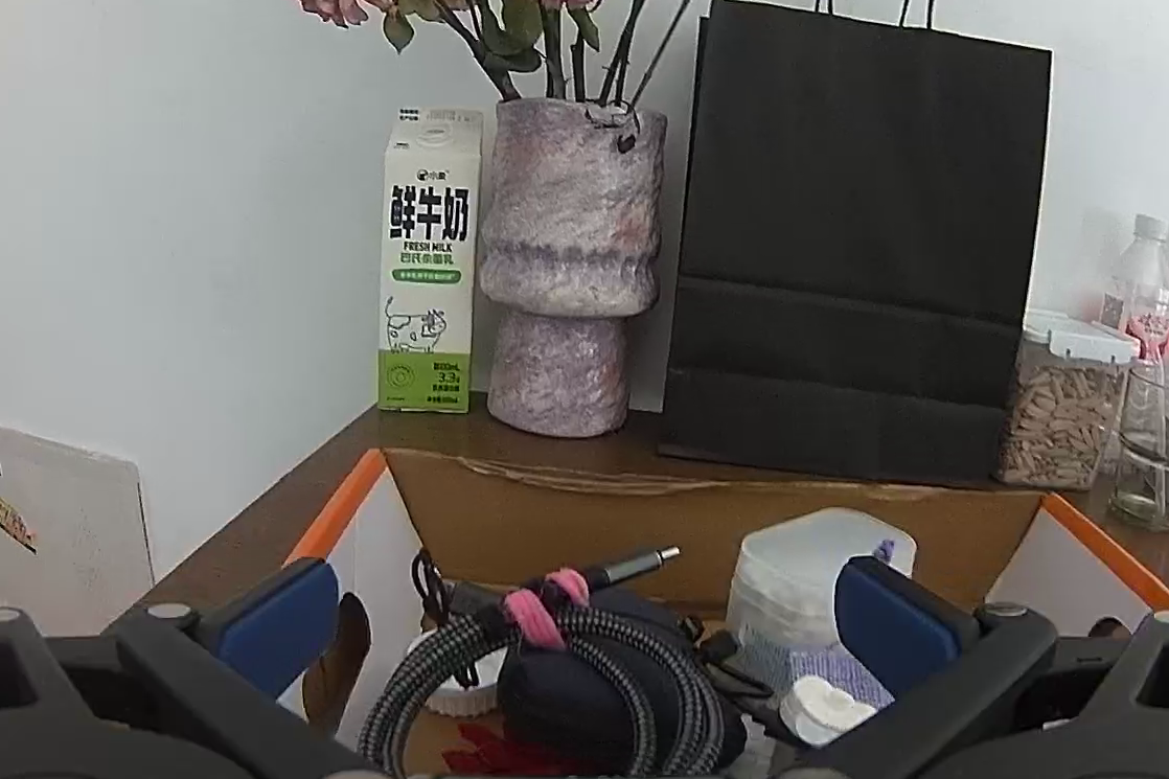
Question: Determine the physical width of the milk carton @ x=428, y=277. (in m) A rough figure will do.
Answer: The milk carton @ x=428, y=277: about 0.07 m.

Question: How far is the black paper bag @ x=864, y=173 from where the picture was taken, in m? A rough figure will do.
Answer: The depth is 0.51 m.

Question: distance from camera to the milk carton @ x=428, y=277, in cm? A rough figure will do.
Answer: 58 cm, roughly.

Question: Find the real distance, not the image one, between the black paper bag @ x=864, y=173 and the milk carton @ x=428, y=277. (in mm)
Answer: It comes to 329 mm.

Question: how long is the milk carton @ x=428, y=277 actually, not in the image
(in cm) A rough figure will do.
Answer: I make the milk carton @ x=428, y=277 about 24 cm.

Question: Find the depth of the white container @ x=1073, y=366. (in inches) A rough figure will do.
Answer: It's about 20 in away.

